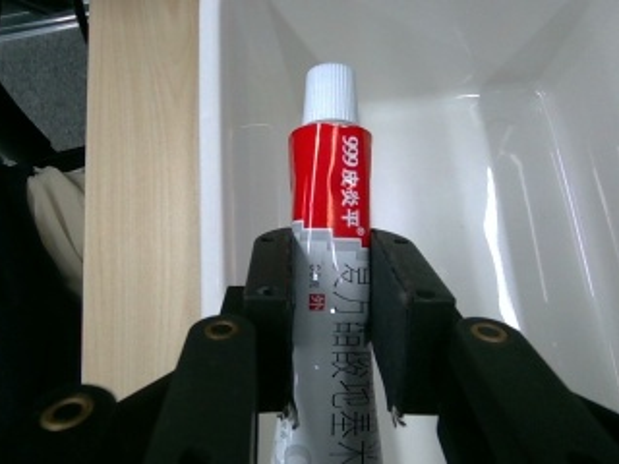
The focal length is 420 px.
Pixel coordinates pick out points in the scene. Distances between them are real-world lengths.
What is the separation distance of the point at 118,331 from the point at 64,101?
3.432ft

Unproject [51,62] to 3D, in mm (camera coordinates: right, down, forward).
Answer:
(-697, -457, 1089)

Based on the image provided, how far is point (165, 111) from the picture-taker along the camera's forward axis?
0.924 ft

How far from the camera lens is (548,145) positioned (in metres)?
0.245

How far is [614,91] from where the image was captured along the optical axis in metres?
0.205

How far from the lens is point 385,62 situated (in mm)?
226

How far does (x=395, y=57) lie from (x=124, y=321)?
218 millimetres

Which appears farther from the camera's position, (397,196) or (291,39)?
(397,196)

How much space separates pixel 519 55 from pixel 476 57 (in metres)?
0.022

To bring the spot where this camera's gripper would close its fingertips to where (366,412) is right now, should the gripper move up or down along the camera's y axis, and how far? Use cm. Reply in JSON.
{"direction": "down", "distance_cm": 2.7}

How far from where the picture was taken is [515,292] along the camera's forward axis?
9.05 inches

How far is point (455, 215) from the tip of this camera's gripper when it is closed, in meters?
0.153

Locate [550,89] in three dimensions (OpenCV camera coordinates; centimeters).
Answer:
(13.8, -8.2, 24.7)

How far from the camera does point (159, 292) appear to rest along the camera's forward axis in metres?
0.253

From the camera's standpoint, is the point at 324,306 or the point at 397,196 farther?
the point at 397,196

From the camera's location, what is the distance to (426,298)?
0.071 m

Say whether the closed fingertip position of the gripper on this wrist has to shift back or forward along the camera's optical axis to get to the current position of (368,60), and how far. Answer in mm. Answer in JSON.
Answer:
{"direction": "forward", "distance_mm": 110}

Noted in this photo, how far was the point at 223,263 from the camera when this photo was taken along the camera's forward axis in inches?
4.71

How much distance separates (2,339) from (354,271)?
11.40 inches

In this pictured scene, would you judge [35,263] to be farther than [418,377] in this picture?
Yes

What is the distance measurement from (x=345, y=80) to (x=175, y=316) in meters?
0.198

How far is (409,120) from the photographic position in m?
0.260

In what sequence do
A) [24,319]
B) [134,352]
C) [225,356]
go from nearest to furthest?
[225,356]
[134,352]
[24,319]

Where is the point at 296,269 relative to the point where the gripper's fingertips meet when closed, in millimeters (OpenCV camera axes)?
(-5, -1, -25)

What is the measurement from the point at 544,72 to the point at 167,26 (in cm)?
24.8

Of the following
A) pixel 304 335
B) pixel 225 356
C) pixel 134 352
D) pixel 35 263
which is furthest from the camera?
pixel 35 263

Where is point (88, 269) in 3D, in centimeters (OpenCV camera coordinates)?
(-14.2, 2.4, 26.1)
